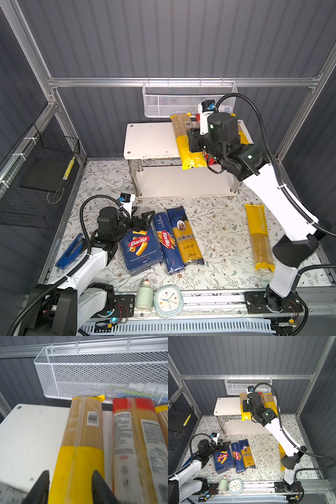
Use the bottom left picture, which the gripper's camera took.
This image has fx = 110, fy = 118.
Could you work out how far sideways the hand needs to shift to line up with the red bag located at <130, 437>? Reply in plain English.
11 centimetres right to line up with the red bag located at <130, 437>.
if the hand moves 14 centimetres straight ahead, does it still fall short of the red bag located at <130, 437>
No.
